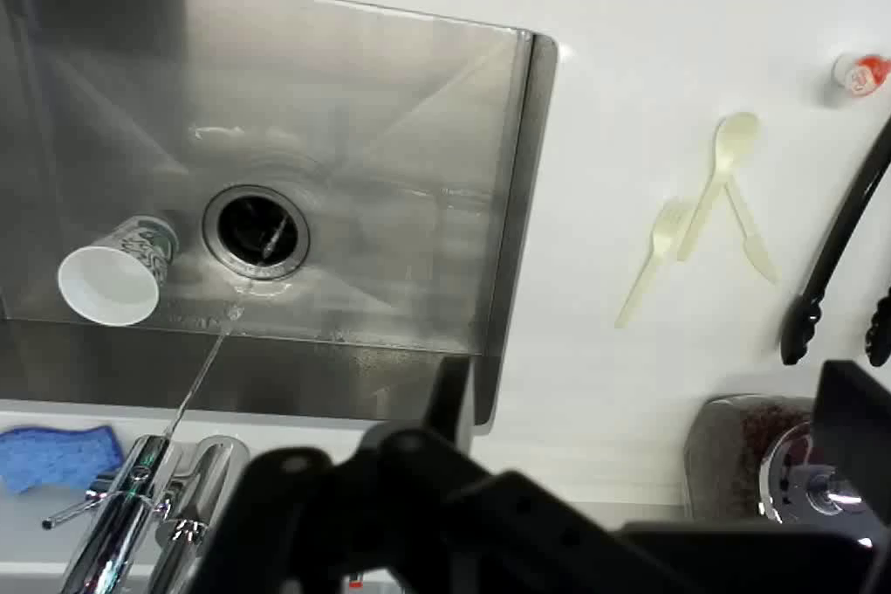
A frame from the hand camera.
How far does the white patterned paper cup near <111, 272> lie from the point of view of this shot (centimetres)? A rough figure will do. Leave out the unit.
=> 63
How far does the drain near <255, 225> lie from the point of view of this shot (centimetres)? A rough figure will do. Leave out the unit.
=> 74
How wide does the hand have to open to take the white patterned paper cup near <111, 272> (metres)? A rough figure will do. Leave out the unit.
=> 0.08
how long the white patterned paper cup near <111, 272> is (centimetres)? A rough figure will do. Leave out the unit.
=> 12
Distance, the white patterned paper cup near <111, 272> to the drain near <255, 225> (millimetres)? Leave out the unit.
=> 157
